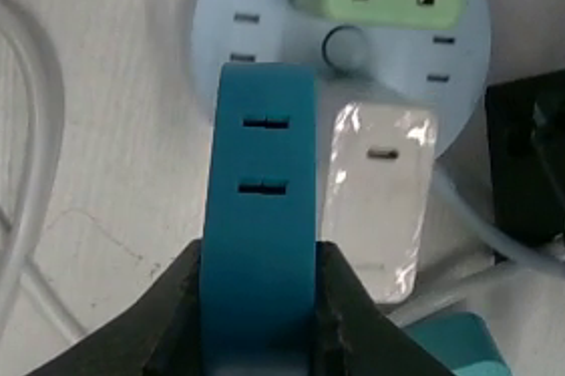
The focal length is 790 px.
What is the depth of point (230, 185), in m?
0.119
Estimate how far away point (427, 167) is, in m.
0.257
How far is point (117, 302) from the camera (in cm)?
29.4
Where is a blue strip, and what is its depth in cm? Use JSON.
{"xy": [260, 218], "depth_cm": 11.6}
